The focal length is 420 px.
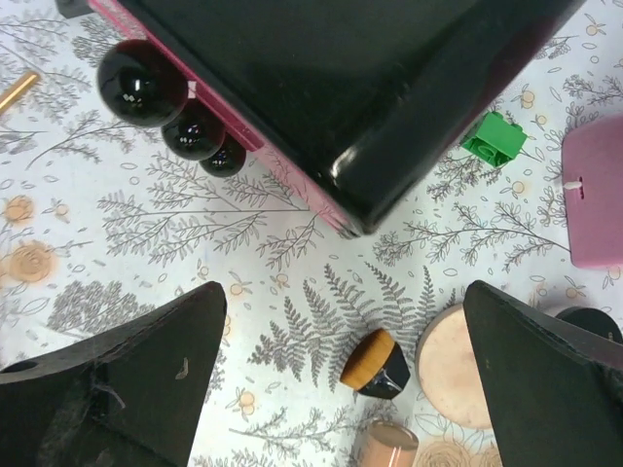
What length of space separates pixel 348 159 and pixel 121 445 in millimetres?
90

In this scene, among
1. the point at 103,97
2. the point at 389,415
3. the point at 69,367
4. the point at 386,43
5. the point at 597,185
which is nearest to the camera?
the point at 69,367

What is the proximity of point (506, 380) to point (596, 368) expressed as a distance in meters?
0.041

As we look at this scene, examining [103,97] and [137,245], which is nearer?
[103,97]

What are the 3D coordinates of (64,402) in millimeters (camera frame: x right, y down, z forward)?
(-39, 27, 69)

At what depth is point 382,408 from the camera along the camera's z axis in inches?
11.97

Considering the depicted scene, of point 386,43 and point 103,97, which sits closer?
point 386,43

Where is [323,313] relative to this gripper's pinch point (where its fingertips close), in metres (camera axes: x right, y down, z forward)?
(-0.003, 0.039, 0.159)

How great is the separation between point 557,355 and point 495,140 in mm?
227

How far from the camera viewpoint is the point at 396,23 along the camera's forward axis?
12.4 centimetres

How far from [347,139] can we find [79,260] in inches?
10.35

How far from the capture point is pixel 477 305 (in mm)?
131

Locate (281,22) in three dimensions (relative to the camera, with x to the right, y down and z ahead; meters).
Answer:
(-0.009, -0.062, 0.125)

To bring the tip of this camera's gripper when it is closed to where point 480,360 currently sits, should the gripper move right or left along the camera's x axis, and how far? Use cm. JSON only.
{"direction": "right", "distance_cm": 4.2}

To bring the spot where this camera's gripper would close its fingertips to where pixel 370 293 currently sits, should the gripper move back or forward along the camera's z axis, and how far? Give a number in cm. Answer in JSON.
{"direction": "forward", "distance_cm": 15.8}

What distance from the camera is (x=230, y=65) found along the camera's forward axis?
126 millimetres

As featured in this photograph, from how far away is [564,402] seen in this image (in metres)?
0.077

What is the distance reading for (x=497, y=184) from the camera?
1.001ft

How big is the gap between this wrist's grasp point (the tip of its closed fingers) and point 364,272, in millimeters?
161

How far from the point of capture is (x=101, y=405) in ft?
0.257

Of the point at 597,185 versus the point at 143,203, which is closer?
the point at 597,185

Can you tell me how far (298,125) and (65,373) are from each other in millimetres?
84

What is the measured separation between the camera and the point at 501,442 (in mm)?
110

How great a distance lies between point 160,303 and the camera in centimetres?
31.2

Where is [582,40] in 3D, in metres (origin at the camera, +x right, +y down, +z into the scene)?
(0.208, -0.149, 0.305)

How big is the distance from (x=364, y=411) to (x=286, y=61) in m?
0.259

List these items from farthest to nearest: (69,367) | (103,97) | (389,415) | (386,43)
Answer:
(389,415), (103,97), (386,43), (69,367)
